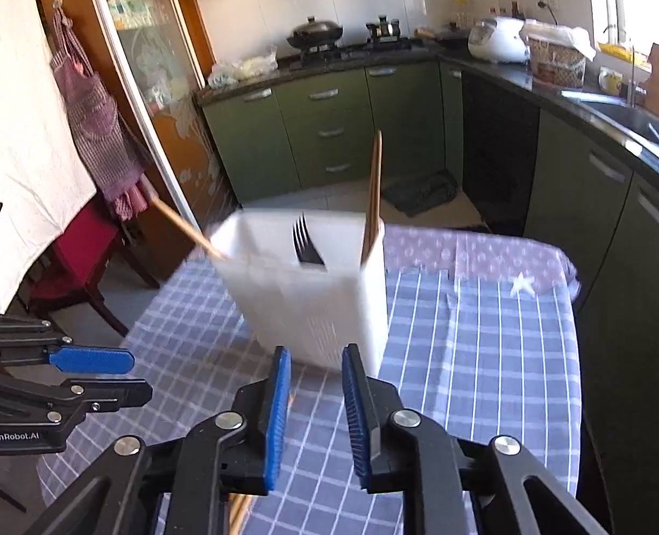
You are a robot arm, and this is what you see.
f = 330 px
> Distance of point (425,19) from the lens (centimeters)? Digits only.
164.2
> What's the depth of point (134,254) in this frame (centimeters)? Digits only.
158.2
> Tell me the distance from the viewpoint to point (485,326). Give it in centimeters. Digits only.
34.1
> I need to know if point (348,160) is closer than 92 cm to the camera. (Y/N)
N
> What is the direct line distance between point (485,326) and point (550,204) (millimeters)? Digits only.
769
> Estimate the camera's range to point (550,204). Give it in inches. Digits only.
33.6
